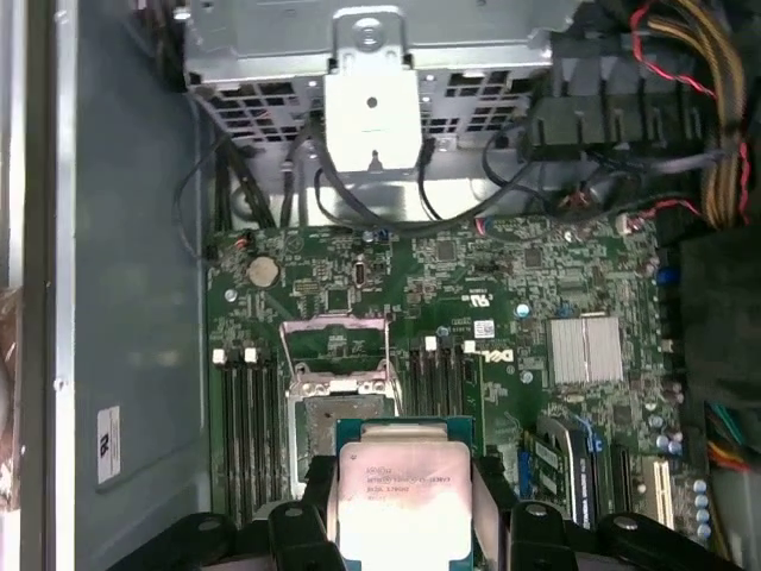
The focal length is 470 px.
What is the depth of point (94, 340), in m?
0.191
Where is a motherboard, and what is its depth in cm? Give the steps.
Pixel: (521, 327)
Edge pixels: (209, 363), (672, 380)
Size in pixels = √((672 − 209)² + (380 − 363)²) = 463 px
Physical size ≈ 30.2 cm
Depth = focal length × physical size ÷ size in pixels = 470 × 30.2 ÷ 463 = 30.7 cm
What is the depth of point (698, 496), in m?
0.300
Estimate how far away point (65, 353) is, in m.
0.168
